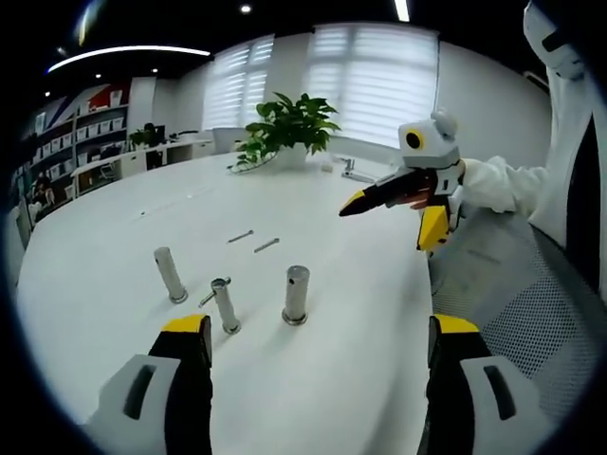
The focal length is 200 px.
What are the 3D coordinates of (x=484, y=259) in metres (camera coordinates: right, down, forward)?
(0.246, 0.041, 0.218)

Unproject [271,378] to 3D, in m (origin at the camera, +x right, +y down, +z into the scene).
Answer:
(-0.038, 0.125, 0.135)

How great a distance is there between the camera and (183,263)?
23.9cm

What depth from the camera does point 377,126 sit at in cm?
205.0

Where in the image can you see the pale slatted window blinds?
[369, 76]

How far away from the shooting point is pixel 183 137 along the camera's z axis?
105.70 inches

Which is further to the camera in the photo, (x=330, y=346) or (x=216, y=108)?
(x=216, y=108)

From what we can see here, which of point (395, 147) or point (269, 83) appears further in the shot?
point (269, 83)

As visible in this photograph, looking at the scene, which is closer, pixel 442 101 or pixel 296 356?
pixel 296 356

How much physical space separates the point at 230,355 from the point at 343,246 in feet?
0.815

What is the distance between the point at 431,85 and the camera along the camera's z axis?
159.0cm

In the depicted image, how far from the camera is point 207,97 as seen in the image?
2946 millimetres

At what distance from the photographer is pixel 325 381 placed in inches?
5.47

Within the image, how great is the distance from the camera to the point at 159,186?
0.515m

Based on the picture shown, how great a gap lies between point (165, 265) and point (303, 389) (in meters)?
0.173

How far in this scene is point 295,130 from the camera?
0.749 metres

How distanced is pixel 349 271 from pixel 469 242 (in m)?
0.206

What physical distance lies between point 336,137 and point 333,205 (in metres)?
2.095
